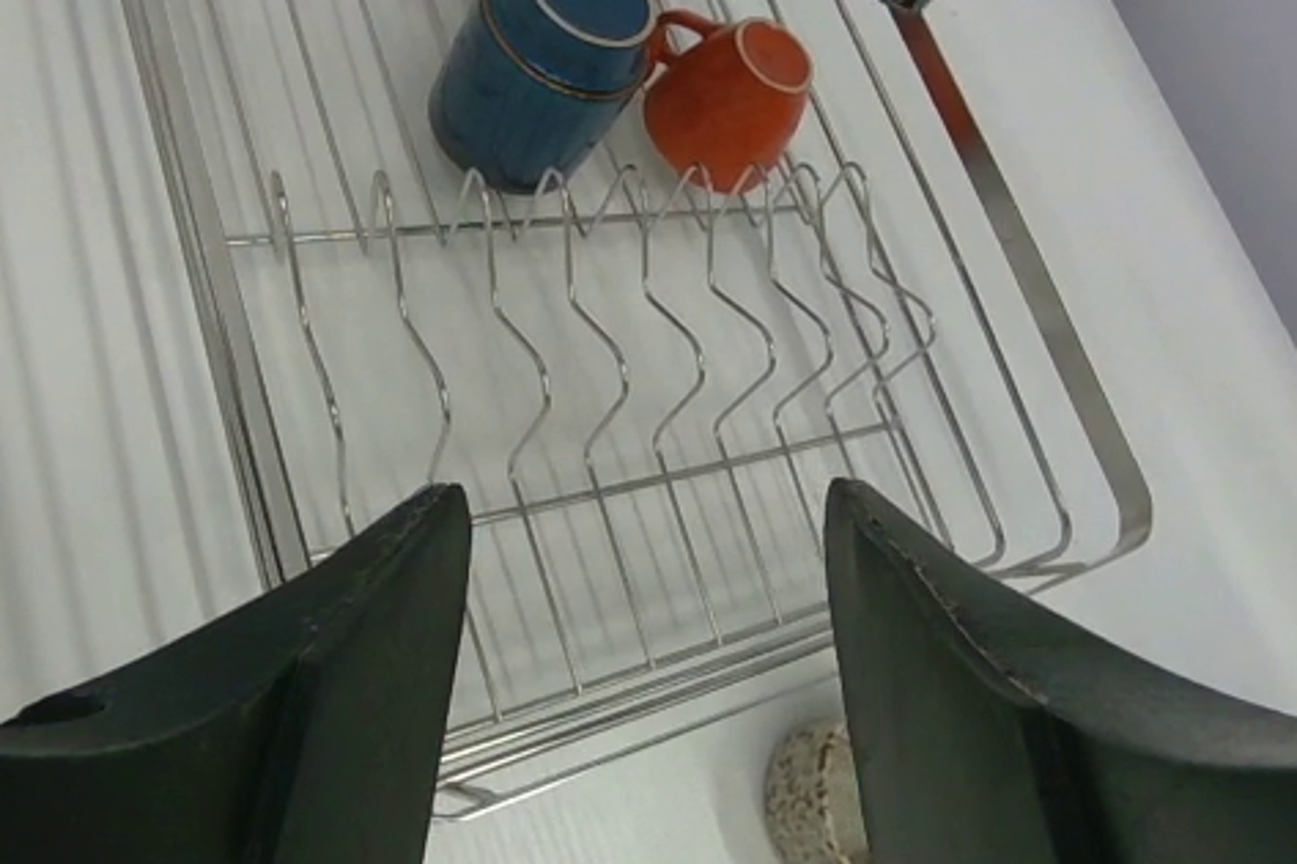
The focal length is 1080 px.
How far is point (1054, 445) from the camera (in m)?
0.56
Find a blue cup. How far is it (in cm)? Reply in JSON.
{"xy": [552, 53], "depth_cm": 35.6}
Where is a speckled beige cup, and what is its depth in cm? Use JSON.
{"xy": [807, 788], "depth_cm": 38.2}
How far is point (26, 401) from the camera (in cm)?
32.2
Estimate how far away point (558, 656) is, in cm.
37.2
